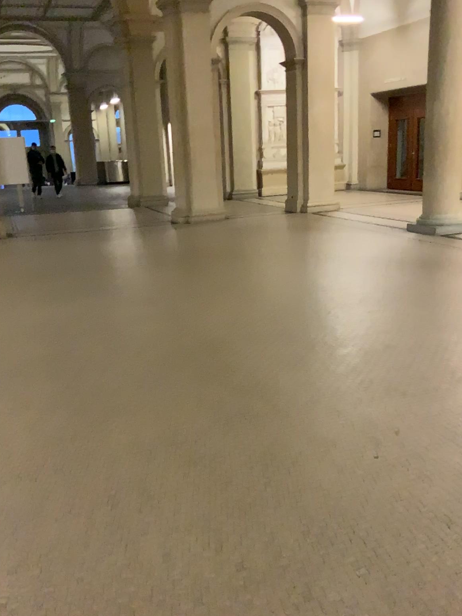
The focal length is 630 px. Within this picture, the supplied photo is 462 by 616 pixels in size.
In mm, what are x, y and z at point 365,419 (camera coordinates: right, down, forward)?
(732, 606, 3432)

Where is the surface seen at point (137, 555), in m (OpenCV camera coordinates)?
(-0.35, 0.94, 2.39)

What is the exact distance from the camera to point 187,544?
8.04 feet

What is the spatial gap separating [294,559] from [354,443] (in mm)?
953

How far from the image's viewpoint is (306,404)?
367 centimetres

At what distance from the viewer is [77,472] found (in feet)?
9.89

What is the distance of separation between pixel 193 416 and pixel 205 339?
4.53 feet

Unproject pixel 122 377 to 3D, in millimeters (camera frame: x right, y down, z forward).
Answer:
(-726, 468, 4217)

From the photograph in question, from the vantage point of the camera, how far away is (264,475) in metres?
2.92

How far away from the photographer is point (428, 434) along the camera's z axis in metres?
3.23

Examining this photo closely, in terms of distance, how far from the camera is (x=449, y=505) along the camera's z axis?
8.60ft

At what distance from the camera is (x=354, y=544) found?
2407 millimetres

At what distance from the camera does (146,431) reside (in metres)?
3.43

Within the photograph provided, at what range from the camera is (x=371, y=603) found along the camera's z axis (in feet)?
6.89

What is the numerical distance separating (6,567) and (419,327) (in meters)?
3.53
